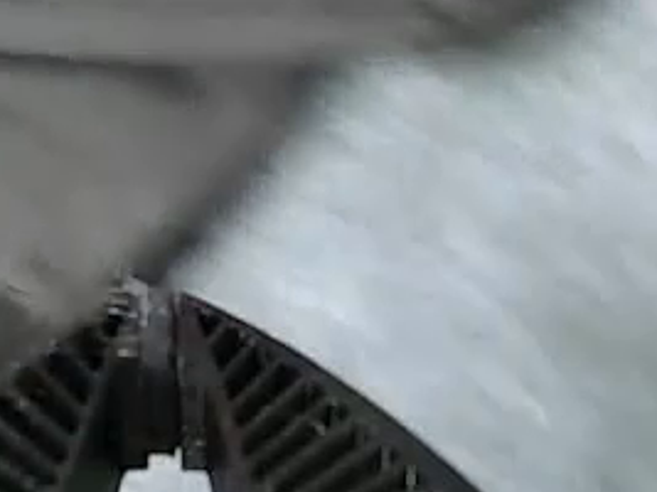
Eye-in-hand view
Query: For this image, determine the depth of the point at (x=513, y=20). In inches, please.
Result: 9.3 inches.
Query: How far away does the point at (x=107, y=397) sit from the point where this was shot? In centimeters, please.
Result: 11.5 centimeters.
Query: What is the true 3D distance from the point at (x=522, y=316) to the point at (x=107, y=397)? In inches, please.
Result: 5.5 inches.
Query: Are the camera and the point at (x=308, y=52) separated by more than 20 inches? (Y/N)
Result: N.
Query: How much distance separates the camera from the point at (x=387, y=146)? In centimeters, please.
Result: 24.7 centimeters.
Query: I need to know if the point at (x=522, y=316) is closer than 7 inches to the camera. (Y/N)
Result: N.
